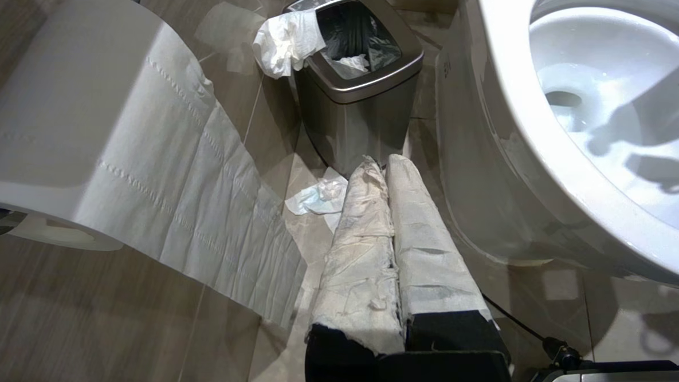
the point at (380, 61) vs the point at (110, 215) farther:
the point at (380, 61)
further back: the point at (110, 234) or the point at (354, 25):
the point at (354, 25)
the point at (618, 8) distance from lens:
52.6cm
the point at (143, 194) depth value:
17.0cm
the point at (443, 68) range from camera:
87.4cm
est. distance the point at (110, 234) to the point at (443, 68):
85.6cm
